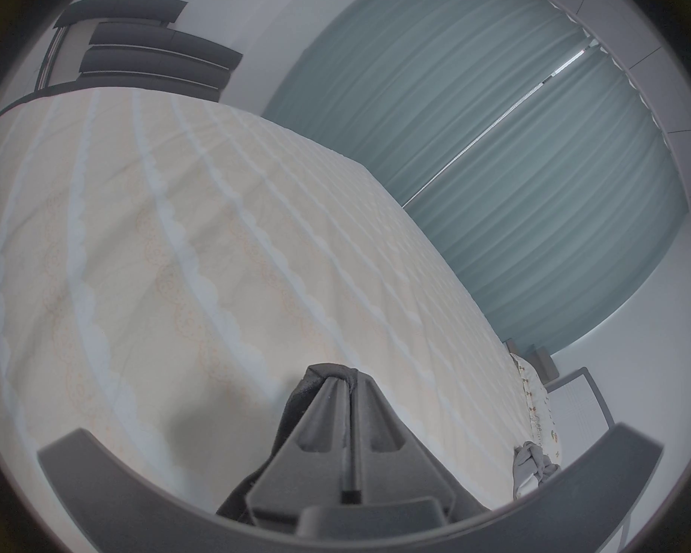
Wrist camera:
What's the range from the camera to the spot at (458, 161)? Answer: approximately 100.3 cm
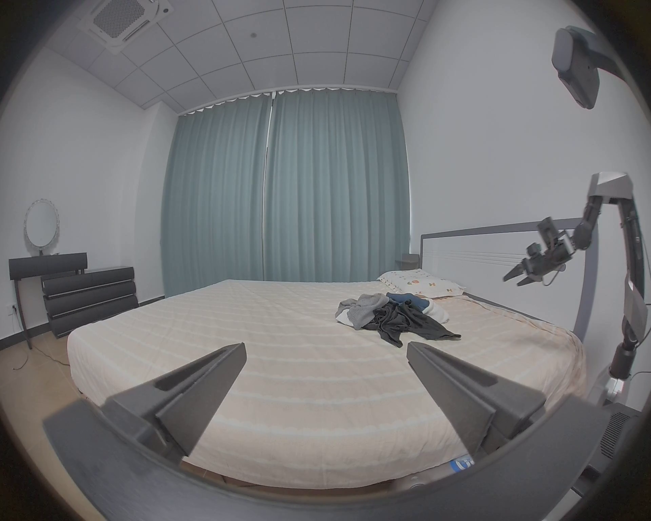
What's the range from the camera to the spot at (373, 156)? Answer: approximately 185.8 cm
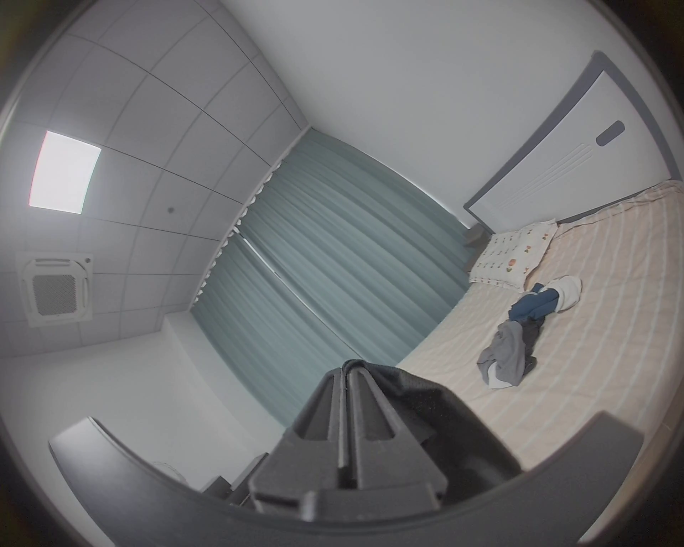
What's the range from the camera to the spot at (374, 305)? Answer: approximately 180.5 cm
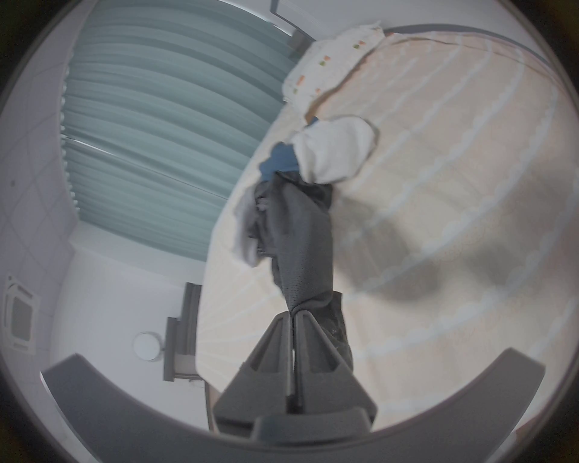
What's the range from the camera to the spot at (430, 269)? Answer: approximately 12.6 cm
